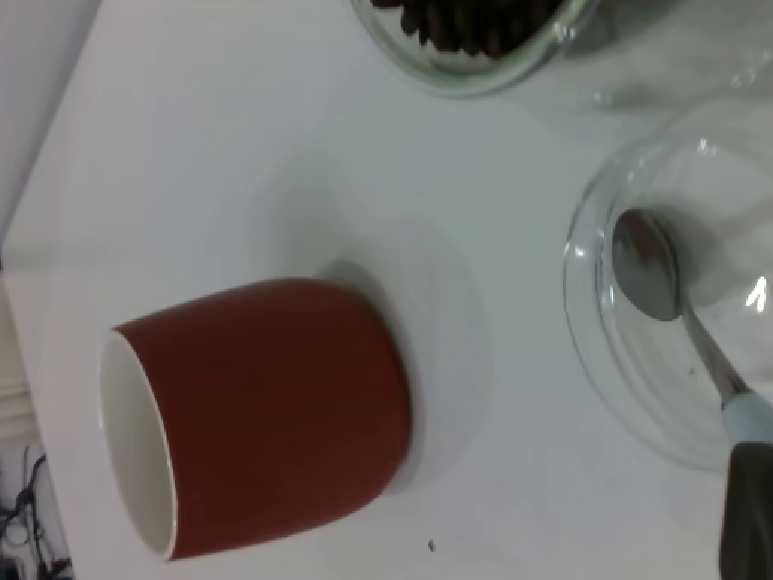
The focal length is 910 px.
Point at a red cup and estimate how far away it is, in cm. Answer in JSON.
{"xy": [257, 407], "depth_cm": 29.0}
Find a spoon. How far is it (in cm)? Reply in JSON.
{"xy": [645, 258], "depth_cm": 21.7}
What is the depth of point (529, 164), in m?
0.26
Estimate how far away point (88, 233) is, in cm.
62.8
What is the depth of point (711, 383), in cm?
21.3
